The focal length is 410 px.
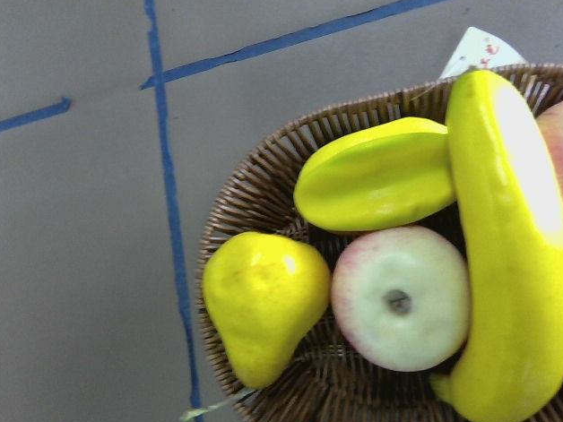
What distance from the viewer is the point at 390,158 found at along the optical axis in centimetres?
22.5

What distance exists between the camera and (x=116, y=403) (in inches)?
12.82

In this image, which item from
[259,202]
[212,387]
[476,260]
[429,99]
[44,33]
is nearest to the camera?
[476,260]

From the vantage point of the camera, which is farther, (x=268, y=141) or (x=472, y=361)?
(x=268, y=141)

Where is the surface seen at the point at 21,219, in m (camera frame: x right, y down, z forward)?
(-0.230, 0.008, 0.365)

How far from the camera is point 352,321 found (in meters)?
0.212

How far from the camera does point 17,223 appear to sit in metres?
0.365

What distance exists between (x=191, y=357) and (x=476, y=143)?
0.809 feet

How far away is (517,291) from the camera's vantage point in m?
0.173

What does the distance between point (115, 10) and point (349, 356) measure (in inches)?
13.66

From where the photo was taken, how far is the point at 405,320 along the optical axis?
0.203 metres

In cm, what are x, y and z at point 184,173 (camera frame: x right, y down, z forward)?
(-7.8, -3.0, 33.3)

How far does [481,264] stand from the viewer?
0.603 feet

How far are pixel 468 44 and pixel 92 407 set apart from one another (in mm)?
383

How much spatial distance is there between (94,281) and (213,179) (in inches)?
5.17

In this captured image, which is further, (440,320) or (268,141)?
(268,141)

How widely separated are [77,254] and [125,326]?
0.246 ft

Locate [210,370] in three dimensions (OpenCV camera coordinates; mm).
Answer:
(-53, 120, 311)

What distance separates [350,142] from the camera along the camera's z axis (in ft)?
0.786

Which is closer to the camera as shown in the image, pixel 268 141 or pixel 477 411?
pixel 477 411

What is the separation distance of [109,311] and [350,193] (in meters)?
0.225

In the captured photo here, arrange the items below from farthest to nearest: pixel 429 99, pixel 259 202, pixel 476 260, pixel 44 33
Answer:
pixel 44 33, pixel 259 202, pixel 429 99, pixel 476 260

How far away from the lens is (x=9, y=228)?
36.7 centimetres
